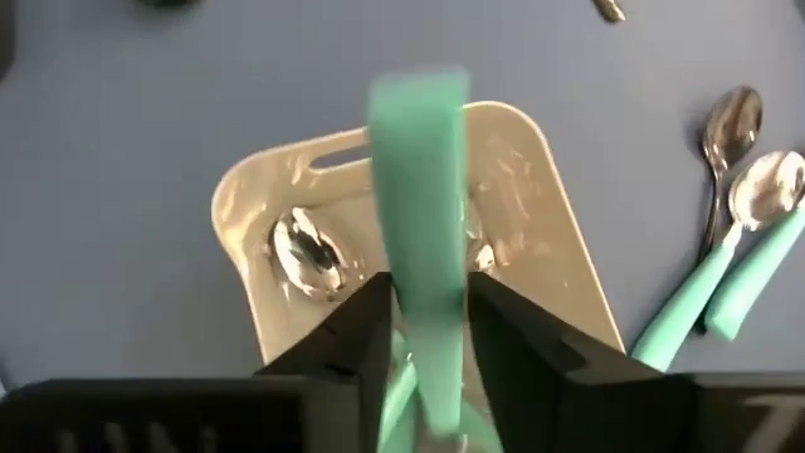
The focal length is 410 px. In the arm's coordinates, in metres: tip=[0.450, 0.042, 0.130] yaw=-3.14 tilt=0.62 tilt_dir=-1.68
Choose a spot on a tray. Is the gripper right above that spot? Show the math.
Tray: pixel (252, 189)
Where the gripper would land: (439, 296)
Error right in the image ≈ -0.066 m
Error up in the image ≈ 0.046 m
Image right, in the arm's axes = (cos(yaw), sin(yaw)) = (cos(-3.14), sin(-3.14)) = (-1.000, -0.002)
Image up, in the arm's axes = (-sin(yaw), cos(yaw)) = (0.002, -1.000)
Move = error right × image right + error up × image up = -0.066 × (-1.000, -0.002) + 0.046 × (0.002, -1.000) = (0.066, -0.046) m
New position = tip + move = (0.450, 0.042) + (0.066, -0.046) = (0.516, -0.004) m
Distance to move = √(0.066² + (-0.046)²) = 0.080 m
Lined up (within 0.02 m)? 0.080 ≥ 0.02, so no
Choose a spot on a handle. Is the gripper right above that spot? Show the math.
Handle: pixel (421, 215)
Where the gripper would land: (439, 296)
Error right in the image ≈ -0.008 m
Error up in the image ≈ 0.015 m
Image right, in the arm's axes = (cos(yaw), sin(yaw)) = (cos(-3.14), sin(-3.14)) = (-1.000, -0.002)
Image up, in the arm's axes = (-sin(yaw), cos(yaw)) = (0.002, -1.000)
Move = error right × image right + error up × image up = -0.008 × (-1.000, -0.002) + 0.015 × (0.002, -1.000) = (0.008, -0.015) m
New position = tip + move = (0.450, 0.042) + (0.008, -0.015) = (0.458, 0.027) m
Distance to move = √(0.008² + (-0.015)²) = 0.017 m
Lined up (within 0.02 m)? 0.017 < 0.02, so yes
